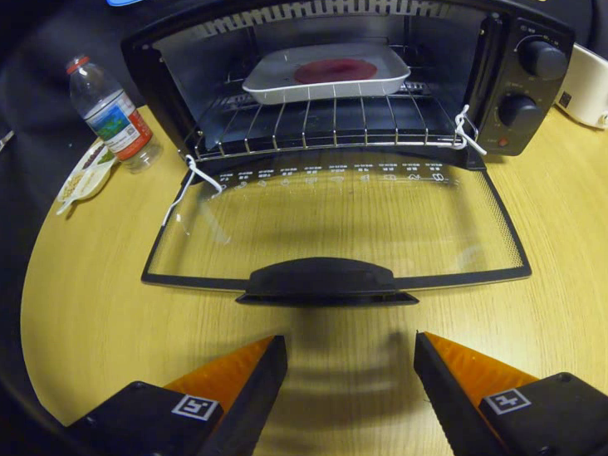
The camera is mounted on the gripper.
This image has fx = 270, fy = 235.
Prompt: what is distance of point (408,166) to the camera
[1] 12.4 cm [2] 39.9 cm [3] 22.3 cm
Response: 3

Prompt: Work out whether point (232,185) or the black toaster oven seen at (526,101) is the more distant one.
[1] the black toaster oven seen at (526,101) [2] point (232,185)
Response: 2

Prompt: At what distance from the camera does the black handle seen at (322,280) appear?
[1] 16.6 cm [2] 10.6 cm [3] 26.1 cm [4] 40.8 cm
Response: 1

